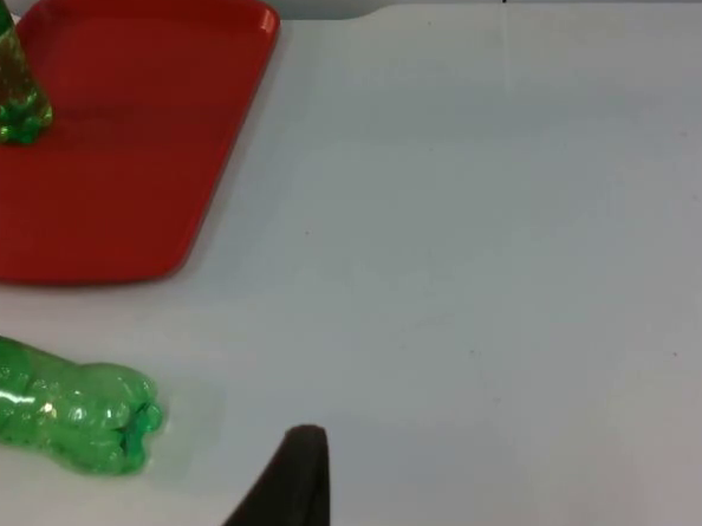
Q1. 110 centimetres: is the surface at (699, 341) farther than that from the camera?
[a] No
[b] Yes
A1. a

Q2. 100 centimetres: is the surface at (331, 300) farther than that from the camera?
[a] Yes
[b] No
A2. b

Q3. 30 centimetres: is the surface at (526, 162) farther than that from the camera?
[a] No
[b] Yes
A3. b

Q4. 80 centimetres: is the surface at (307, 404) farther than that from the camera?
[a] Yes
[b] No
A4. b

